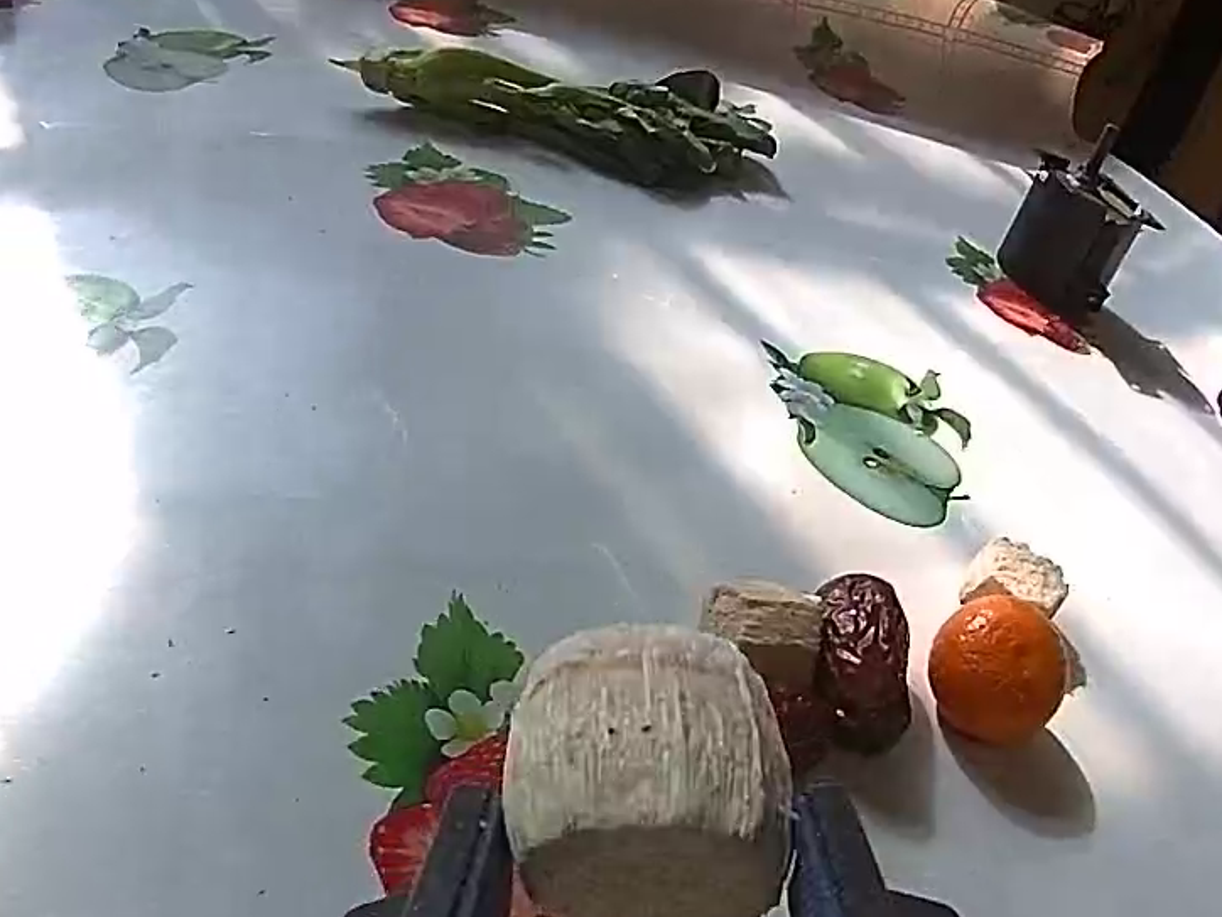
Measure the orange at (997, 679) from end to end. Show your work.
Real size ≈ 3.6 cm
Opposite edges: (997, 595), (997, 743)
Size in pixels = 743 - 595 = 148 px
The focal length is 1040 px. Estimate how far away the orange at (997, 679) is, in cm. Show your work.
Depth = focal length * real size / size in pixels = 1040 * 3.6 / 148 = 25.3 cm
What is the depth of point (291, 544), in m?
0.235
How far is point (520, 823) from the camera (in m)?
0.112
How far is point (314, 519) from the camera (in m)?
0.243
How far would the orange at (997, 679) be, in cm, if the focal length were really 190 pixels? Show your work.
Depth = focal length * real size / size in pixels = 190 * 3.6 / 148 = 4.6 cm
